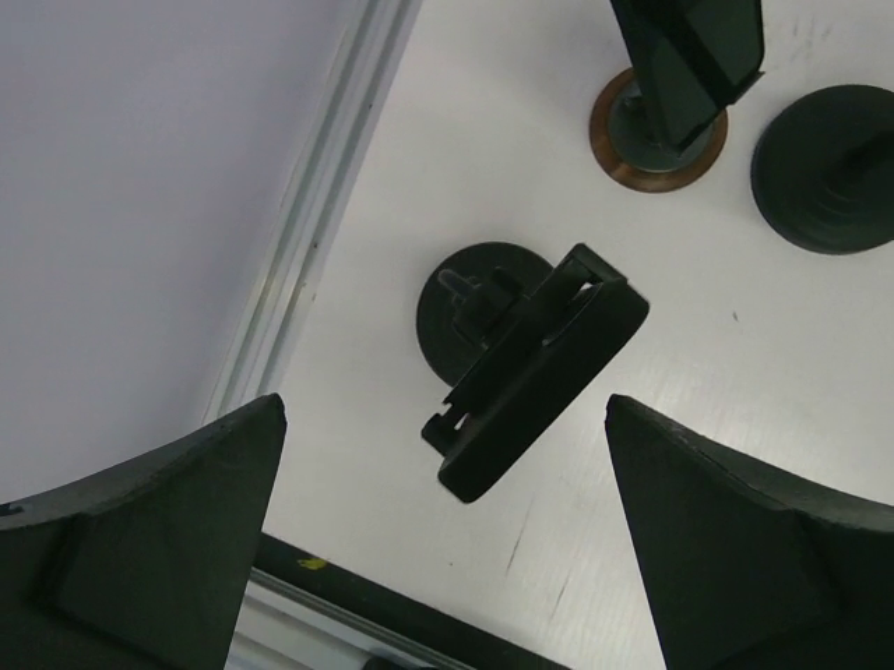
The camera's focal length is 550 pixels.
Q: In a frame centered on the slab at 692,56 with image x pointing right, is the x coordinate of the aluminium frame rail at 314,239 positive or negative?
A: negative
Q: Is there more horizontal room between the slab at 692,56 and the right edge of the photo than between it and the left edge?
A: no
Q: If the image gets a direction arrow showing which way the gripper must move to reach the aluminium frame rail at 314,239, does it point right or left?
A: left
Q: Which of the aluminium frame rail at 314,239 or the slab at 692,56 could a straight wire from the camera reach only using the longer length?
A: the aluminium frame rail
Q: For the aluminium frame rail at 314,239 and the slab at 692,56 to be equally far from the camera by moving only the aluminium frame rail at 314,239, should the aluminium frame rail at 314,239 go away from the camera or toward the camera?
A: toward the camera
